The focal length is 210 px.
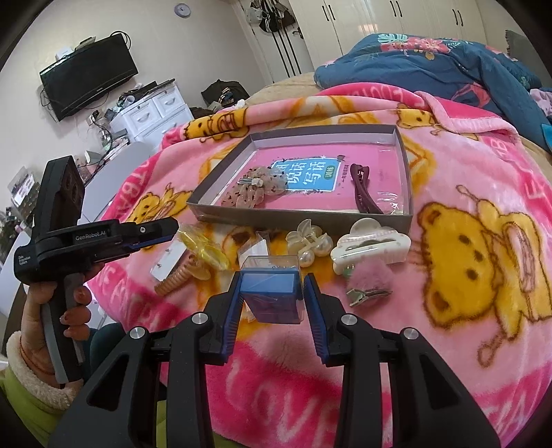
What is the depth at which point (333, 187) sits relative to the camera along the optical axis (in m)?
0.28

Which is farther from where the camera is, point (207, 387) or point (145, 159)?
point (145, 159)

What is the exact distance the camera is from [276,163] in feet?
1.23

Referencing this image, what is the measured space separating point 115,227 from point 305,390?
0.20 m

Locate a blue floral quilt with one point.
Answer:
(431, 65)

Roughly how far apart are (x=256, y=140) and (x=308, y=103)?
0.555ft

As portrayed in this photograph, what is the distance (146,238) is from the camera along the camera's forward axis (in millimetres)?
175

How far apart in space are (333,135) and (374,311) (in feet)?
1.05

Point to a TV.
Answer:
(89, 75)

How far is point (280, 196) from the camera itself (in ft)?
1.00

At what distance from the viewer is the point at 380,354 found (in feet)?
0.20

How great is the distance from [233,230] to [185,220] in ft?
0.38

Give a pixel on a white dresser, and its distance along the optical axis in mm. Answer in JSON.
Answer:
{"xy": [149, 106], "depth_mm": 1125}

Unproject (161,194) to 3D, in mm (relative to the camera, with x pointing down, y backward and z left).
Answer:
(-79, -463, 275)

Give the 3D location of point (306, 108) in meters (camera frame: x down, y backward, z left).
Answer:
(-0.292, -0.460, -0.079)

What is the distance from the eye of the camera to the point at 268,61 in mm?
2596

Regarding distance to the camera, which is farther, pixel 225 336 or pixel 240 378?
pixel 240 378

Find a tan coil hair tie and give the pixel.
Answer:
(176, 278)

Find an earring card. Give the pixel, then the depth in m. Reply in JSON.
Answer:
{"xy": [169, 263], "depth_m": 0.263}

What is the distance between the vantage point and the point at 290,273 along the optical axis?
0.343ft

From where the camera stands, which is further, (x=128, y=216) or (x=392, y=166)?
(x=128, y=216)

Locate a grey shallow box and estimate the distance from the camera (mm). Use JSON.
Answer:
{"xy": [404, 162], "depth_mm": 236}

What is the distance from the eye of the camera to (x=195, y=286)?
0.24 metres
